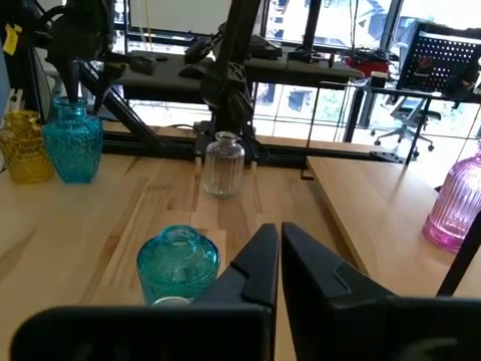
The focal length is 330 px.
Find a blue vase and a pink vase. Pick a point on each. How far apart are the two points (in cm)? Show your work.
Blue vase: pixel (73, 129), depth ≈ 47.4 cm
Pink vase: pixel (474, 191), depth ≈ 35.7 cm
Difference across the image ≈ 51.4 cm
Depth difference = 47.4 - 35.7 = 11.7 cm
Total distance = sqrt(difference across the image^2 + depth difference^2) = sqrt(51.4^2 + 11.7^2) = 52.7 cm
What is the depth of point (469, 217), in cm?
36.6
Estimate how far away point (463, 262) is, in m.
0.205
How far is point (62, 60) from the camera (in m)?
0.432
